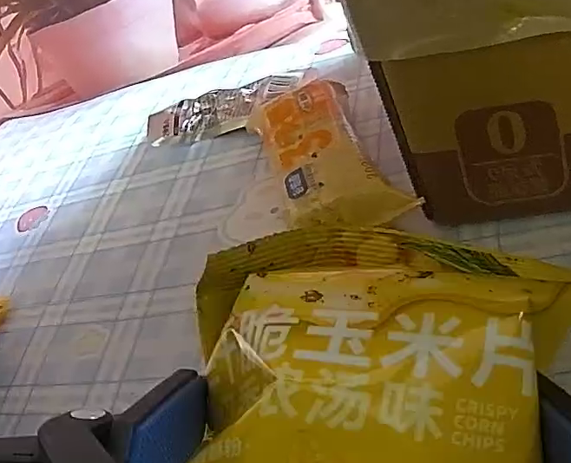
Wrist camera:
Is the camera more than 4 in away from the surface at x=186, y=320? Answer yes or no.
Yes.
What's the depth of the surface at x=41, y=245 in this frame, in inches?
14.5 in.
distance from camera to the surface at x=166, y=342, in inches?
10.4 in.
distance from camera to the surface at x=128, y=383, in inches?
10.1 in.
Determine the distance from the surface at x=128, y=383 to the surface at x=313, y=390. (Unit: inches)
6.9 in.
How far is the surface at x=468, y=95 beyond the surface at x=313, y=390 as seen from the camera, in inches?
4.4 in.
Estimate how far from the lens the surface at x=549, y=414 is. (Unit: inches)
3.9 in.
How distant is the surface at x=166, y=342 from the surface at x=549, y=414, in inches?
7.5 in.
